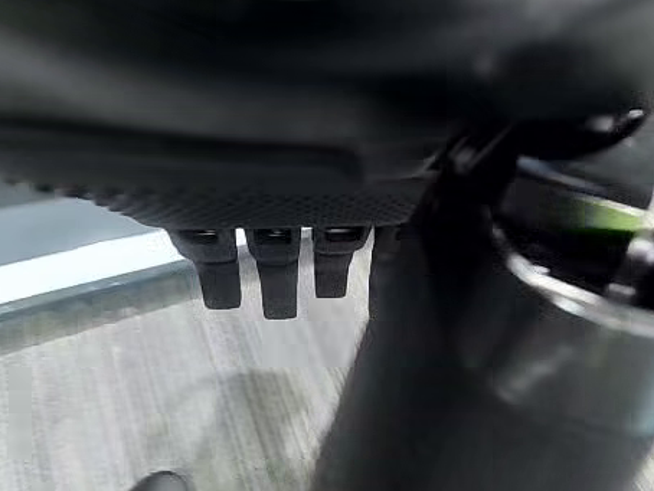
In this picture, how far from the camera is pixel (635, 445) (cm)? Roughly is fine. 5
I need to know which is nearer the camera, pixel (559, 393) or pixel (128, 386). pixel (559, 393)
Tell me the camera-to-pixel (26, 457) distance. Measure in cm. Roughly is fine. 50
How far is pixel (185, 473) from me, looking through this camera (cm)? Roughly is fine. 52
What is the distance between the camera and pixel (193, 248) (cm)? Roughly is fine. 13
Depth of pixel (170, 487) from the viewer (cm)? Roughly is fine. 48
